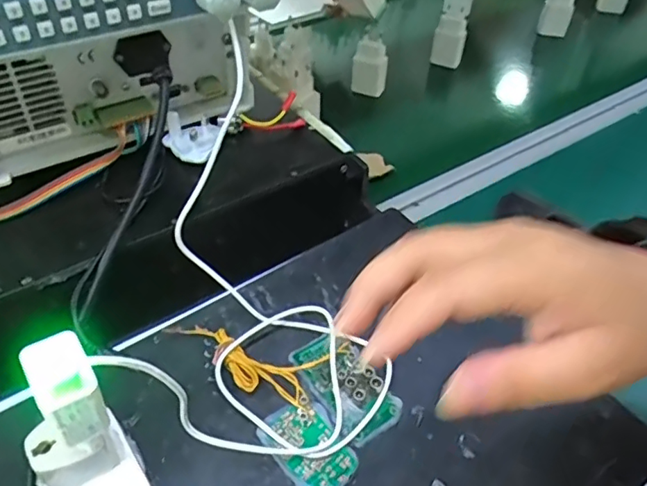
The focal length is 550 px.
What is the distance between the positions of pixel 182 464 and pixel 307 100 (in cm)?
41.6

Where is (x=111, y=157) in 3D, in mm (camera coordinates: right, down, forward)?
(-160, -65, 417)

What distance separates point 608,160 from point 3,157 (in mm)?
631

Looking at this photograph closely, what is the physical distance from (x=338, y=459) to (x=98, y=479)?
0.484 ft

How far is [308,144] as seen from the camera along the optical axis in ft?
1.516

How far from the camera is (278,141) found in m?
0.466

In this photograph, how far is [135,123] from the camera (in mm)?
423

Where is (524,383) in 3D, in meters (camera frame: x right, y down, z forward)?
(0.069, 0.049, 0.192)

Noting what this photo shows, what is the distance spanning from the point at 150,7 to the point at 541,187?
19.13 inches

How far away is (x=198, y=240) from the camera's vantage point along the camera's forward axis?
40.5 centimetres

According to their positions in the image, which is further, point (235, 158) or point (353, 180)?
point (353, 180)

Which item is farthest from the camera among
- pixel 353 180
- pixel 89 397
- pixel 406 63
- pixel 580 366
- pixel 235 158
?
pixel 406 63

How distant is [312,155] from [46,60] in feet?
0.654

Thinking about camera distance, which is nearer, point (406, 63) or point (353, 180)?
point (353, 180)

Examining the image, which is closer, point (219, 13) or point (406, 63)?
point (219, 13)

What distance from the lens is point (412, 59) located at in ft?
3.906

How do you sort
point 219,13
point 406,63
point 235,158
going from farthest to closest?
point 406,63, point 235,158, point 219,13

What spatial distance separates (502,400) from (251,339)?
0.269 metres

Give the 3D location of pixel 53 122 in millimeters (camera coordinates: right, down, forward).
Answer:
(-195, -87, 402)

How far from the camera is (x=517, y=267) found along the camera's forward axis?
7.39 inches

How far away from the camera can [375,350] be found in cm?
19.9

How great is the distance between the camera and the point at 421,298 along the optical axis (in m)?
0.194

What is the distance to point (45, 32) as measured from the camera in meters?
0.315
